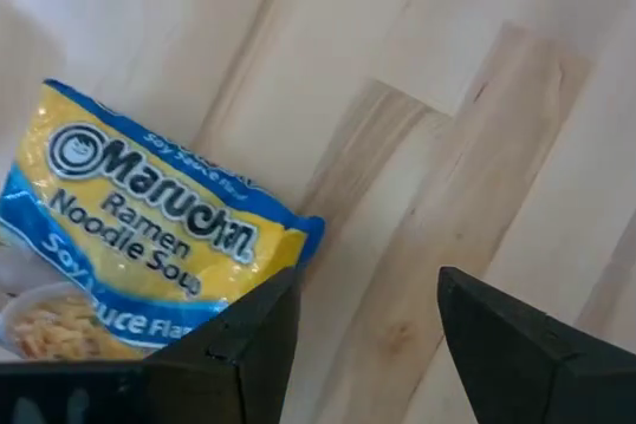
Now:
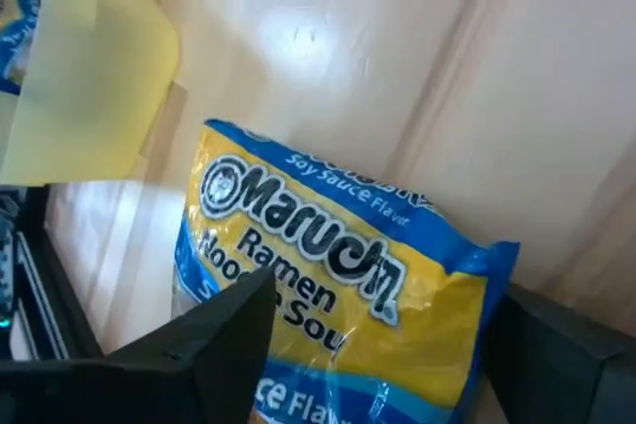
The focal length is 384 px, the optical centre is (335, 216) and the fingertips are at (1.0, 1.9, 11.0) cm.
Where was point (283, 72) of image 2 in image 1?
[85, 51]
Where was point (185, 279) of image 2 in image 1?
[27, 233]
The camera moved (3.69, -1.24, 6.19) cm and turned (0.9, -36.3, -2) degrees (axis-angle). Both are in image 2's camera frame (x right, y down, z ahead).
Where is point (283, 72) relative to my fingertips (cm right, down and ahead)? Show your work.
Same point in image 1: (85, 51)
Lens distortion: small
Corrected for the turn = (85, 51) rotated by (-0.9, 36.3, 2) degrees = (362, 80)
Disparity in x = 362 - 283 = 79 px
Pixels from centre = 362 - 335 = 27 px
Depth = (focal length * move right - pixels from centre * move ahead) / disparity = (384 * 3.69 - 27 * 6.19) / 79 = (1416.96 - 167.13) / 79 = 1249.83 / 79 = 15.8 cm
Right of the camera = (x - centre x) * depth / focal length = (283 - 335) * 15.8 / 384 = -2.1 cm
Down from the camera = (y - centre y) * depth / focal length = (72 - 216) * 15.8 / 384 = -5.9 cm
From the fingertips = (right, down, depth) - fingertips = (-2.1, -5.9, 15.8) - (1.0, 1.9, 11.0) = (-3.1, -7.8, 4.8) cm
Would closing now pinch that exact spot? no
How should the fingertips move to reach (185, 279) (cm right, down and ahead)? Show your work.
Same point in image 1: (27, 233)
Lens distortion: small
Corrected for the turn = (27, 233) rotated by (-0.9, 36.3, 2) degrees = (318, 230)
Disparity in x = 318 - 185 = 133 px
Pixels from centre = 318 - 335 = -17 px
Depth = (focal length * move right - pixels from centre * move ahead) / disparity = (384 * 3.69 - (-17) * 6.19) / 133 = (1416.96 - (-105.23)) / 133 = 1522.19 / 133 = 11.4 cm
Right of the camera = (x - centre x) * depth / focal length = (185 - 335) * 11.4 / 384 = -4.5 cm
Down from the camera = (y - centre y) * depth / focal length = (279 - 216) * 11.4 / 384 = 1.9 cm
From the fingertips = (right, down, depth) - fingertips = (-4.5, 1.9, 11.4) - (1.0, 1.9, 11.0) = (-5.5, 0.0, 0.4) cm
Would closing now pinch that exact spot? no
